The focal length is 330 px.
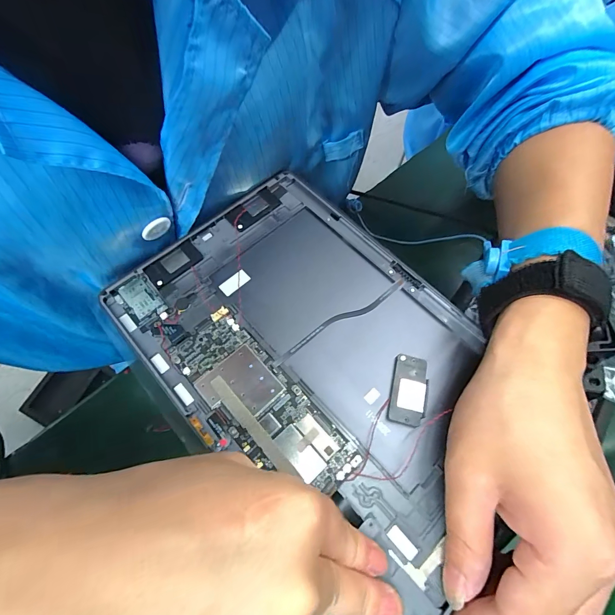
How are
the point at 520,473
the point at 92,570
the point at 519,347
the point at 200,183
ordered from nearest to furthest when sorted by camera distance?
the point at 92,570 < the point at 520,473 < the point at 519,347 < the point at 200,183

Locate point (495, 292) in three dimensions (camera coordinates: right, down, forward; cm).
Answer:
(10.6, -0.8, 18.7)

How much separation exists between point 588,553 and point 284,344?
0.515 ft

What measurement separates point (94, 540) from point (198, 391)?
0.340 feet

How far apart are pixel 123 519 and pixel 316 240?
0.641 feet

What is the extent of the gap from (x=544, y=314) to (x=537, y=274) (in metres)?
0.022

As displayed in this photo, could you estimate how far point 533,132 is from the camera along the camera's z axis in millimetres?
212

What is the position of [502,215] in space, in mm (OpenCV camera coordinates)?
(130, -62, 222)

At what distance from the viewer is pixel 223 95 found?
16.7 centimetres

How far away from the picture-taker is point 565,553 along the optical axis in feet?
0.379

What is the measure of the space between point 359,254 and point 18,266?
203mm

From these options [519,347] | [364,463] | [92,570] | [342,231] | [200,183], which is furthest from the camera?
[342,231]

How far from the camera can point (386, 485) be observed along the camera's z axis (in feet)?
0.575

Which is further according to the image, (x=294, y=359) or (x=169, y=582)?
(x=294, y=359)

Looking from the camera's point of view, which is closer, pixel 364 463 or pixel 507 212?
pixel 364 463

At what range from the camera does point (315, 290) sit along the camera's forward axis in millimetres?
233

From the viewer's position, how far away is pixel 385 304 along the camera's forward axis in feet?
0.727

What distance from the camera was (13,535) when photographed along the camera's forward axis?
9.1 cm

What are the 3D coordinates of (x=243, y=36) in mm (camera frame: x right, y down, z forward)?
(-30, -127, 156)

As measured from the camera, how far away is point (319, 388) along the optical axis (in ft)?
0.645

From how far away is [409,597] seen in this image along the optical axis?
0.506 feet

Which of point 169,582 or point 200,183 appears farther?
point 200,183

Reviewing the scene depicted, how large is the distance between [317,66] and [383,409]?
0.213 metres
